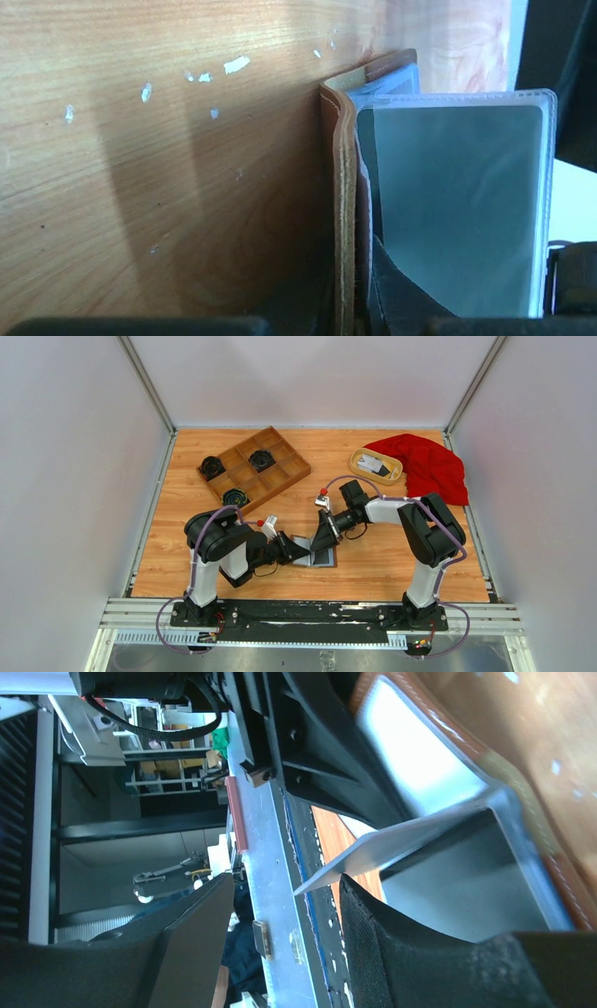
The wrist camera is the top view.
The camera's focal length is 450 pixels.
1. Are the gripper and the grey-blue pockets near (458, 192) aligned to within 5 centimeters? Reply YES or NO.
YES.
